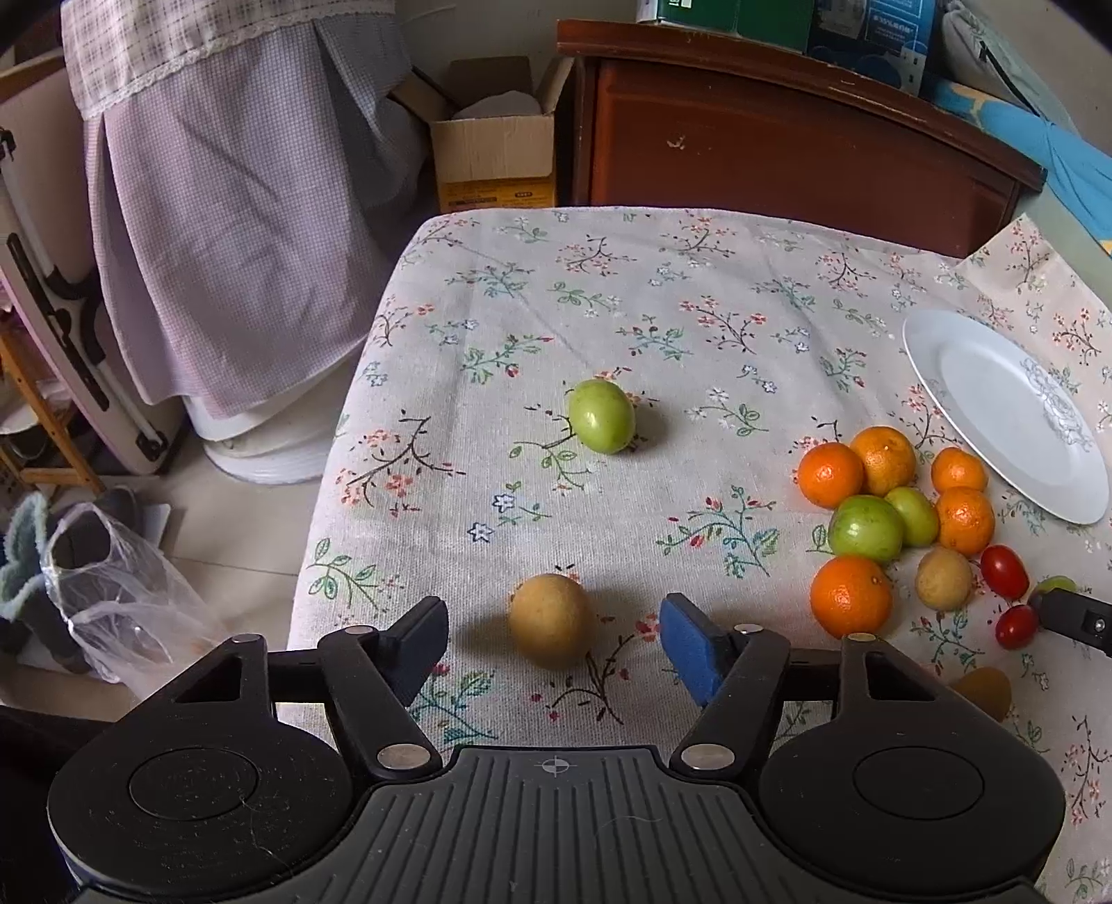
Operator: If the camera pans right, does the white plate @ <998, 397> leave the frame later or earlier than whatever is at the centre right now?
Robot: later
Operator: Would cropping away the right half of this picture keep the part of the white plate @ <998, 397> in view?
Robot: no
